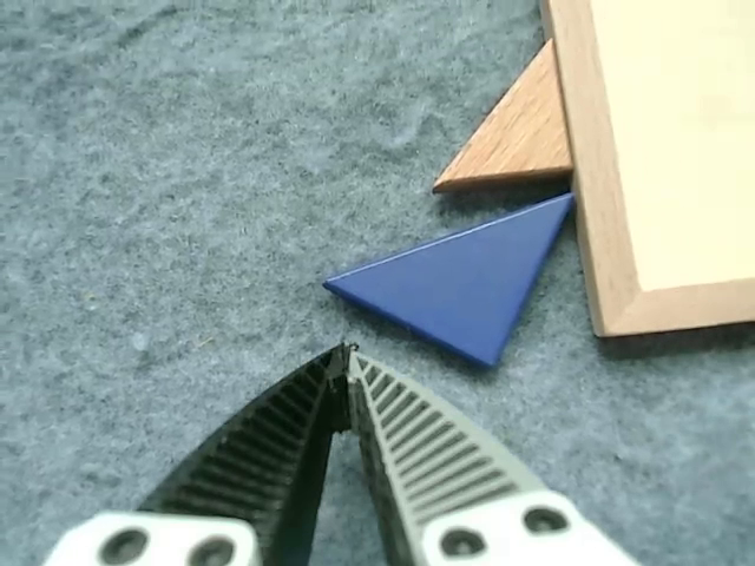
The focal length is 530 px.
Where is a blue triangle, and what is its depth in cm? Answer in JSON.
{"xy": [459, 284], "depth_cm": 13.0}
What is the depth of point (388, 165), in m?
0.144
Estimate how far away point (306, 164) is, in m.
0.146
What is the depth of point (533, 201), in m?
0.138
